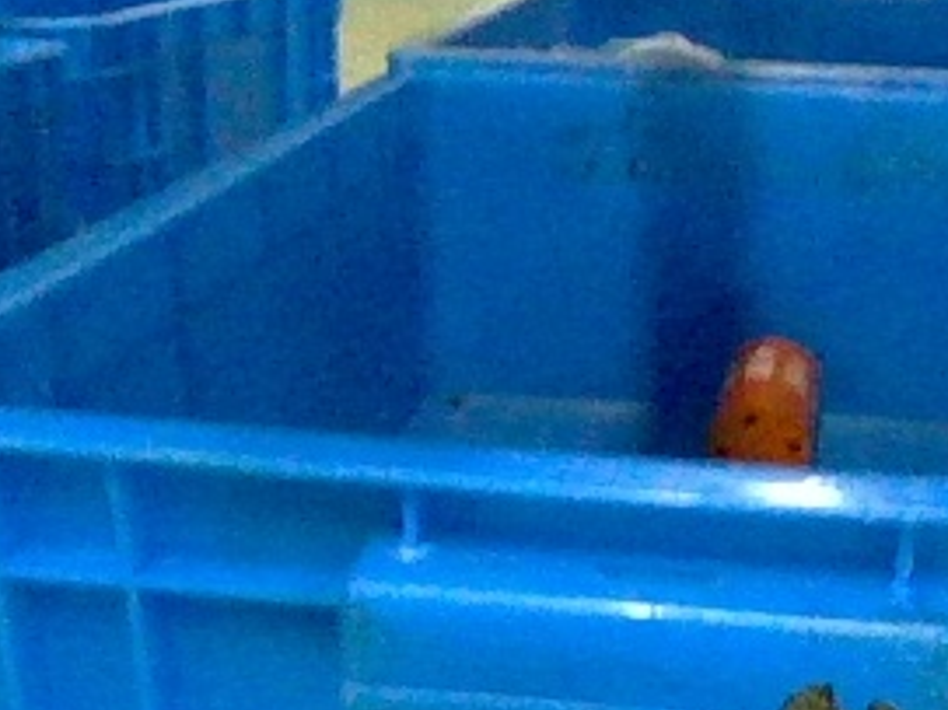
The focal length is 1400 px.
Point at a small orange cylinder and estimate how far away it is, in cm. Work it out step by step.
Pixel: (767, 403)
Endpoints: (717, 397), (818, 404)
Apparent size = √((818 − 717)² + (404 − 397)²) = 101 px
True size ≈ 4.5 cm
Distance from the camera = focal length × true size ÷ apparent size = 1400 × 4.5 ÷ 101 = 62.4 cm
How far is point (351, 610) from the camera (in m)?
0.242
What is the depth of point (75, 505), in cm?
25.5
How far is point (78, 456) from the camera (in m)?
0.244
